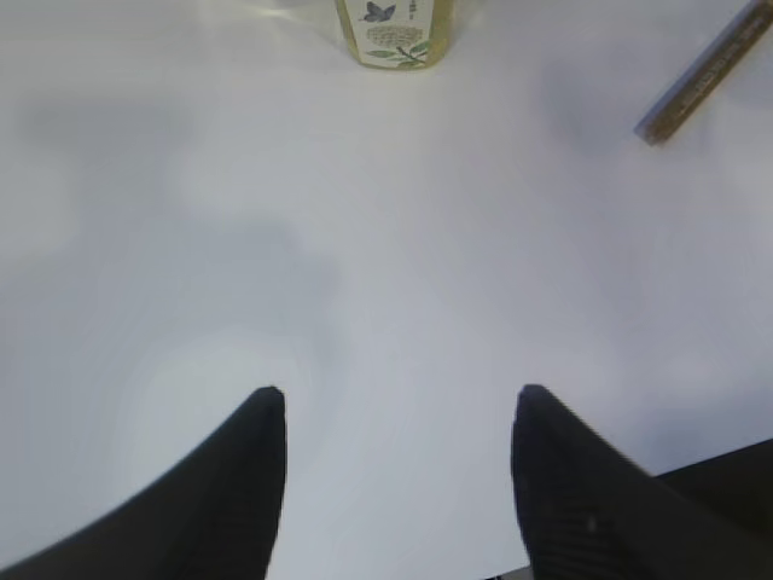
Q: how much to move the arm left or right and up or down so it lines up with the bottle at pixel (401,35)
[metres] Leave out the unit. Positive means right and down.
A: [+0.004, -0.075]
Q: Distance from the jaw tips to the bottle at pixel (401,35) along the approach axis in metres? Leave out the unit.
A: 0.224
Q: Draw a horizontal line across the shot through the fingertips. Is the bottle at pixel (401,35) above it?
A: yes
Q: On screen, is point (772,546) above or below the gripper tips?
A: below
